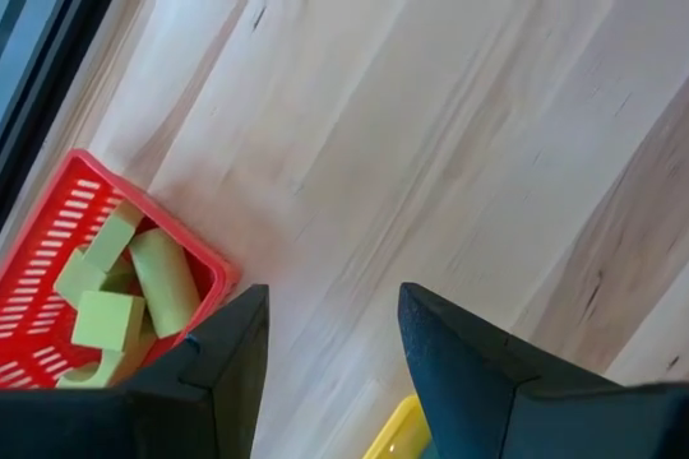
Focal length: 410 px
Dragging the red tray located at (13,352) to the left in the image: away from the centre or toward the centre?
away from the centre
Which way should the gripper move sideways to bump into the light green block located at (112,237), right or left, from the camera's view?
left
